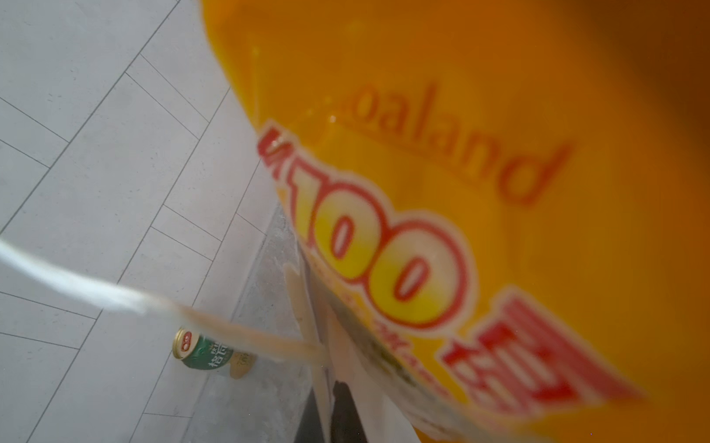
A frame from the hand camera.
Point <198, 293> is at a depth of 48.6 cm.
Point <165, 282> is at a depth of 43.8 cm.
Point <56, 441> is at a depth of 32.5 cm.
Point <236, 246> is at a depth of 55.0 cm.
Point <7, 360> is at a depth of 28.9 cm.
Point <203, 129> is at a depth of 49.0 cm.
